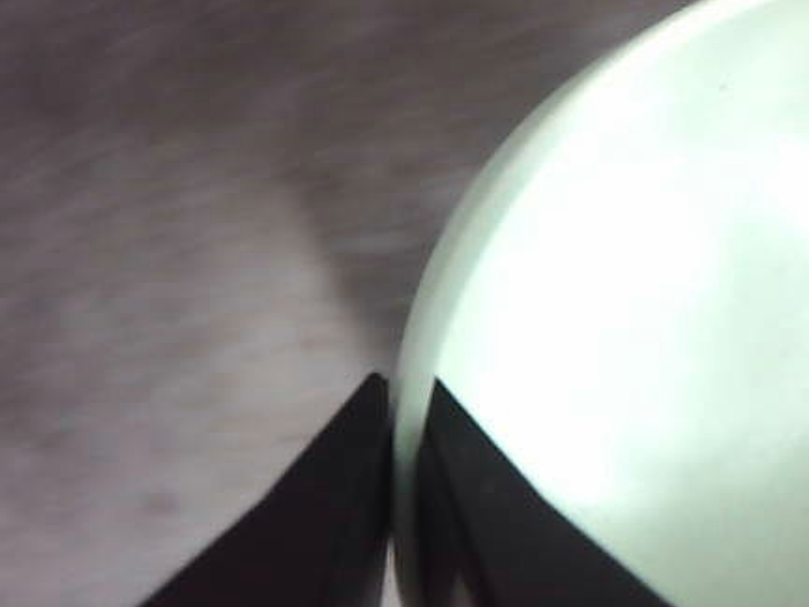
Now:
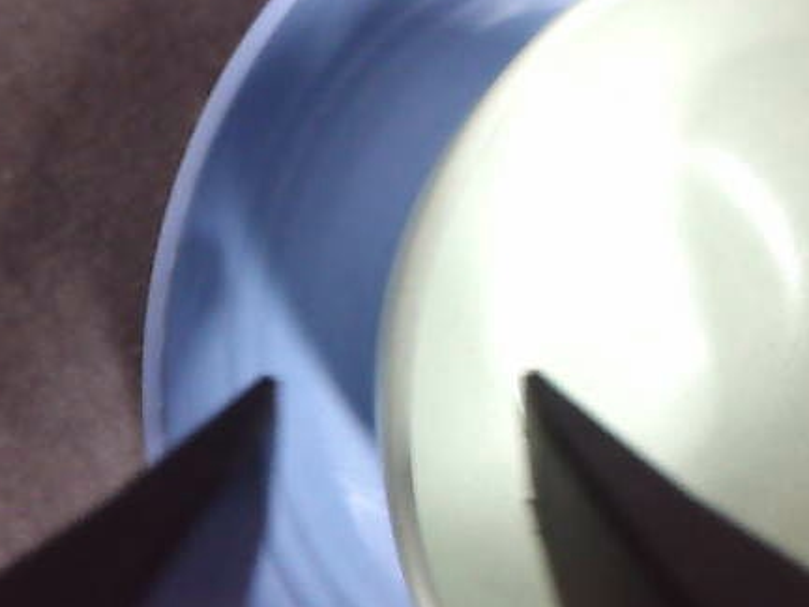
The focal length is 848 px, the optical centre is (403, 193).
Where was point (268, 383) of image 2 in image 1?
on the gripper
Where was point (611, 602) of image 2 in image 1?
on the gripper
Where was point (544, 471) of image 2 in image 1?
on the gripper
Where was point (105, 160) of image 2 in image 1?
out of view
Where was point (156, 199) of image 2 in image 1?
out of view
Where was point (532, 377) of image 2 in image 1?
on the gripper
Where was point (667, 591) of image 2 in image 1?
on the gripper
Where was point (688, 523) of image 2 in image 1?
on the gripper
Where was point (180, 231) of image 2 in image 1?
out of view
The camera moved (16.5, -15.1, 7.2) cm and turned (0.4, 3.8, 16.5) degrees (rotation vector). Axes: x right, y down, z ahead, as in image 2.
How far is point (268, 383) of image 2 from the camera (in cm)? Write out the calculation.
Match in image 1: it moves with the camera, so can't triangulate
Depth by eye: about 11.9 cm
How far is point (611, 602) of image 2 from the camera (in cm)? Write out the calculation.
Match in image 1: it moves with the camera, so can't triangulate
Depth by eye: about 8.6 cm
